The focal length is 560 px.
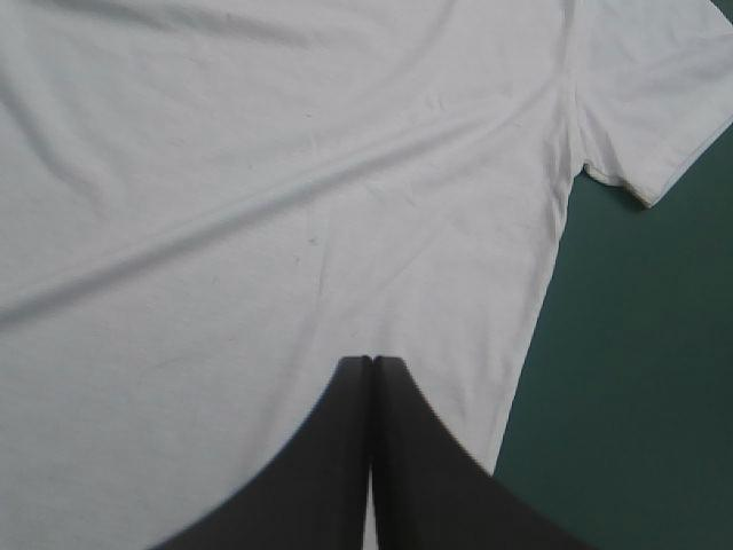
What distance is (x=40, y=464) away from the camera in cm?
29.0

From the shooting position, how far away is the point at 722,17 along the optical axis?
0.459 metres

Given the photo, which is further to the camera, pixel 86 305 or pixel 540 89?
pixel 540 89

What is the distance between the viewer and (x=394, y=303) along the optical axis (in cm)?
35.0

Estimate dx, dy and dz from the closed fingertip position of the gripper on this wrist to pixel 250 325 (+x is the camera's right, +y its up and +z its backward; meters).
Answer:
(-0.068, -0.013, -0.206)

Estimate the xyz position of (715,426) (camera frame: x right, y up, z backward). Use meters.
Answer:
(0.227, -0.116, -0.370)

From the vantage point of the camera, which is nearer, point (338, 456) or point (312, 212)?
point (338, 456)

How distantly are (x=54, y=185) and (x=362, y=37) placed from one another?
0.720 feet

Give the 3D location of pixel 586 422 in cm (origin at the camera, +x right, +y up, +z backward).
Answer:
(13.8, -10.8, -35.4)

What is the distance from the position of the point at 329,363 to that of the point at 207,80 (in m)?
0.196

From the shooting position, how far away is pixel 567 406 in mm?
354

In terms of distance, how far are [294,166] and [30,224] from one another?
0.504 feet

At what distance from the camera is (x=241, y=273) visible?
0.336m

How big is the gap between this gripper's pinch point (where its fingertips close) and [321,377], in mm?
209

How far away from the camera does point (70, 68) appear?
1.151 feet

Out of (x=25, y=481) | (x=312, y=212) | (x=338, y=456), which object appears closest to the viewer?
(x=338, y=456)

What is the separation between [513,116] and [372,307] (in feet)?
0.567

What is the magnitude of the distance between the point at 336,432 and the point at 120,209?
0.942 ft

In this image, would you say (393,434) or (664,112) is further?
(664,112)

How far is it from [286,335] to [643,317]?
9.31 inches

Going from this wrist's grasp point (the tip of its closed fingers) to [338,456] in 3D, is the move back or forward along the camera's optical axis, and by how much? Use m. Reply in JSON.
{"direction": "back", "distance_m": 0.042}

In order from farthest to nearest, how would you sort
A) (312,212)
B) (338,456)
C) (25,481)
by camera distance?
(312,212) → (25,481) → (338,456)

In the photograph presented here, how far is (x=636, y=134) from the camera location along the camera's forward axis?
16.34 inches

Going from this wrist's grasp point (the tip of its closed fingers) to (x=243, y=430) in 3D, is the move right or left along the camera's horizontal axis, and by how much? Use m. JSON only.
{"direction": "left", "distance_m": 0.067}

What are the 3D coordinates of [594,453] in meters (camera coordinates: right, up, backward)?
(0.140, -0.125, -0.349)

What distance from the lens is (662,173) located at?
41.0 cm

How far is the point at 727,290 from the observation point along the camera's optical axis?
15.71 inches
